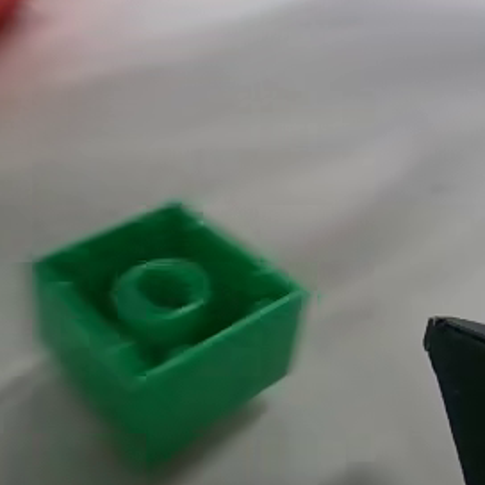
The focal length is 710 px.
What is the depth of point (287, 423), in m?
0.120
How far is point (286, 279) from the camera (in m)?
0.108
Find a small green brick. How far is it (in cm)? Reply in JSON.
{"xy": [168, 348], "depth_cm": 11.3}
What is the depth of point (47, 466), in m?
0.113
